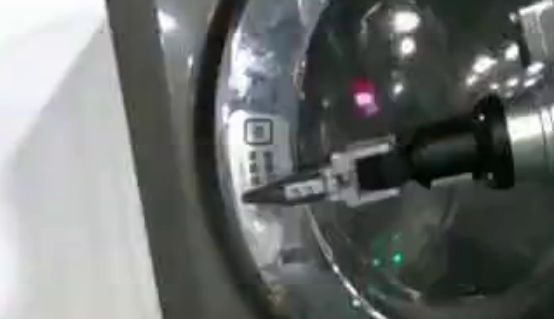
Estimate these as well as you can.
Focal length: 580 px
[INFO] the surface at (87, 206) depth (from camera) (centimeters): 123
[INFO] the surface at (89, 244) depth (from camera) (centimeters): 122
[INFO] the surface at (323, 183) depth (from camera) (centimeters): 48
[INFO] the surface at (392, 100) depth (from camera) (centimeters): 57
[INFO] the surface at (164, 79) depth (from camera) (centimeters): 51
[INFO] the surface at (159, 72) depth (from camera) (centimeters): 52
